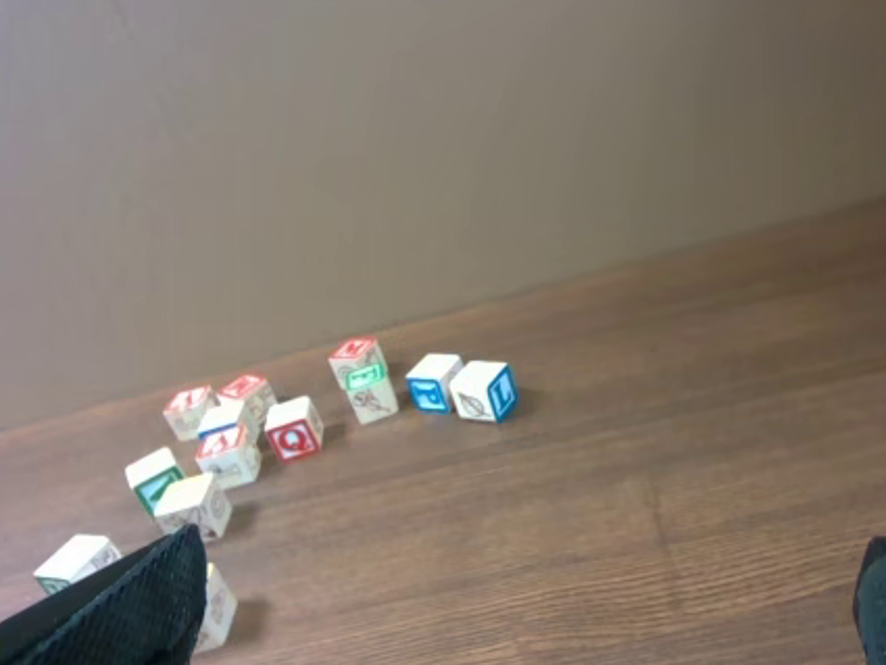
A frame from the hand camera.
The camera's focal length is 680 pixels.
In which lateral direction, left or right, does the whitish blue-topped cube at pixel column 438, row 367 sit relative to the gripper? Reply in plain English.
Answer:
To reach the whitish blue-topped cube at pixel column 438, row 367, the hand has to go left.
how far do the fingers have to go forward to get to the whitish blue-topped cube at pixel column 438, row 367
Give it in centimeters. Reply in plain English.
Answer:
Projected onto the approach axis, the distance from the fingertips to the whitish blue-topped cube at pixel column 438, row 367 comes to 35.2 centimeters.
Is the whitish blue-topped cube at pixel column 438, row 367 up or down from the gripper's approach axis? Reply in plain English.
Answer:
For pointing at the whitish blue-topped cube at pixel column 438, row 367, the required vertical shift in the end effector's frame is down.
